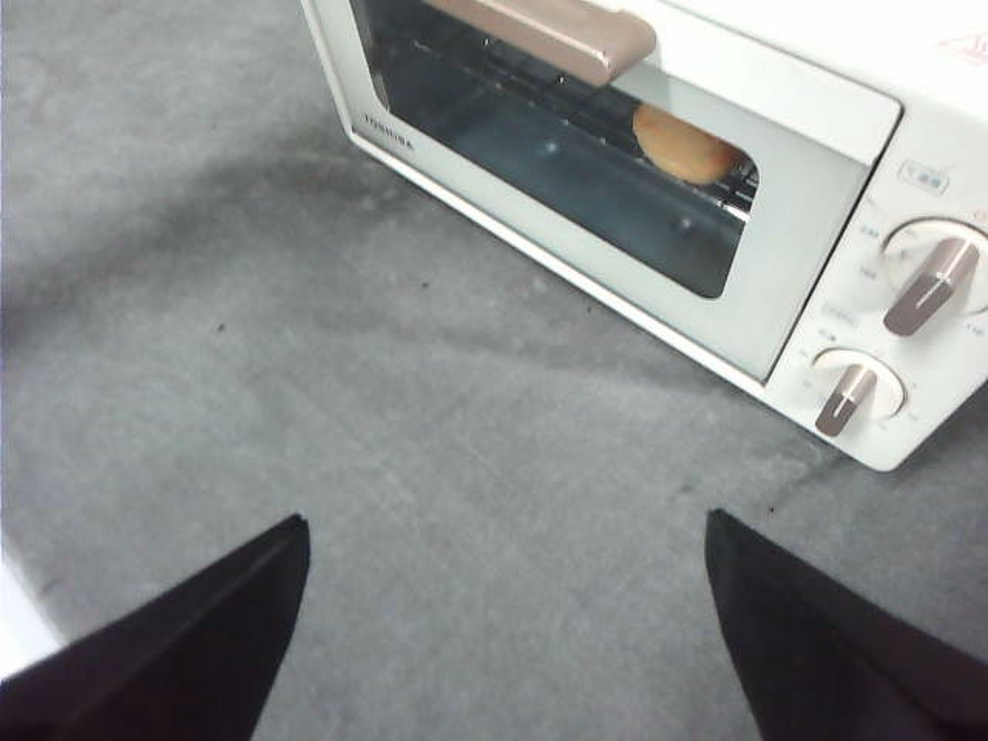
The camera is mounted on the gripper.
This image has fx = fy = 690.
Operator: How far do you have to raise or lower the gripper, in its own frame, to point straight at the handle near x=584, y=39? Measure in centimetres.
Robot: 9.0 cm up
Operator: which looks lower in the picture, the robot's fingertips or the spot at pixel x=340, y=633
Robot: the spot at pixel x=340, y=633
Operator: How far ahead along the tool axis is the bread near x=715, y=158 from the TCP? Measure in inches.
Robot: 7.8 in
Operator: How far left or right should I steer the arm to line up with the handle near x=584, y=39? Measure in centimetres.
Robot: 2.5 cm to the right
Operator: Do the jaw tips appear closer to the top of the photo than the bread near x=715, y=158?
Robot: no
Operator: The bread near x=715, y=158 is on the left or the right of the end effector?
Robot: right
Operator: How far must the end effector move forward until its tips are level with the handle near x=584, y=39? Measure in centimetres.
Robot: 14.5 cm
